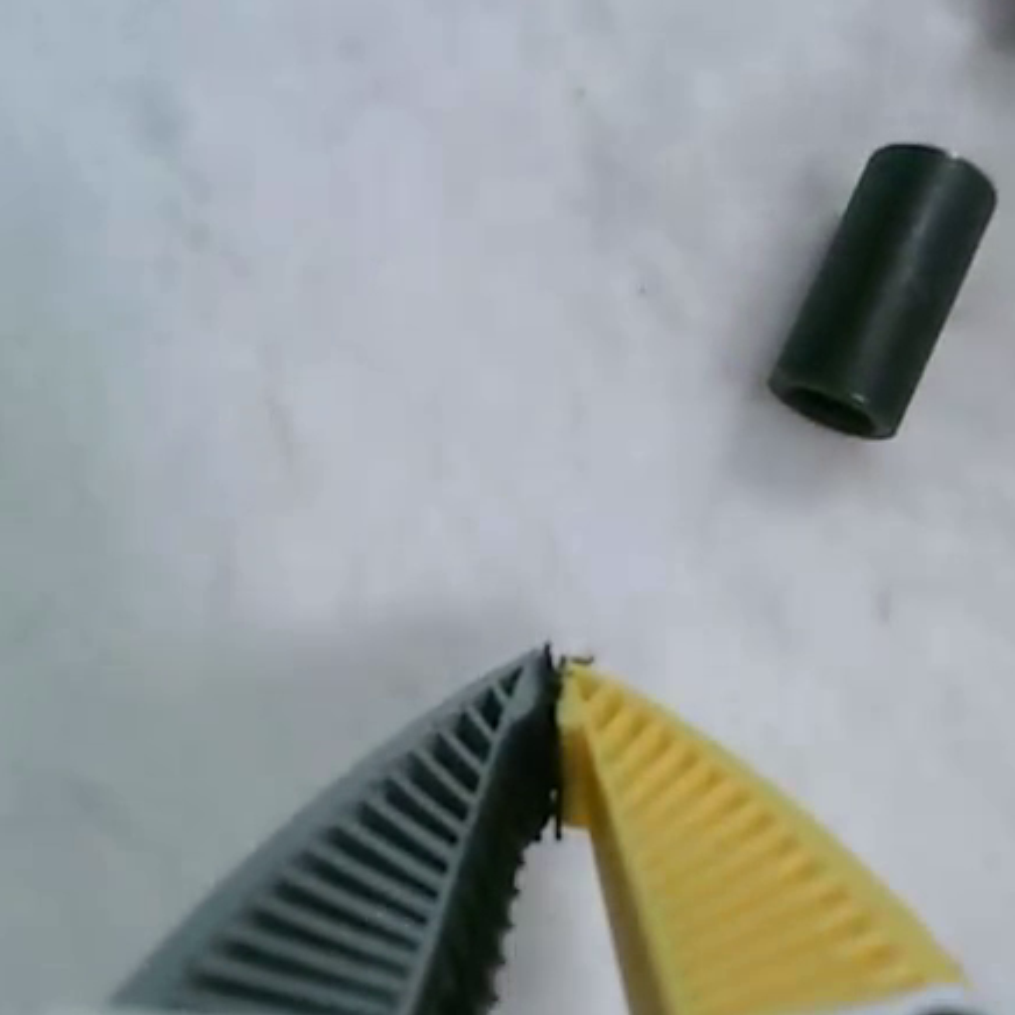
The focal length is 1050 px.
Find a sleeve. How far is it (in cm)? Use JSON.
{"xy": [885, 292], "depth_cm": 12.9}
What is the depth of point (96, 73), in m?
0.157
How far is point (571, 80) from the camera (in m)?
0.150
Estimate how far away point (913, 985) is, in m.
0.080
